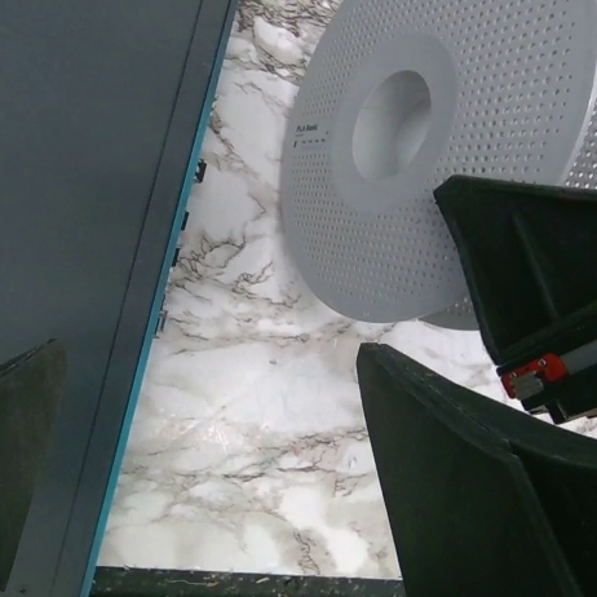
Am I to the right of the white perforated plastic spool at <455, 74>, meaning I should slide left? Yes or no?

No

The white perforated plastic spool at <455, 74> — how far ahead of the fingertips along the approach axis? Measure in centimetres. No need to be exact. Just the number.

13

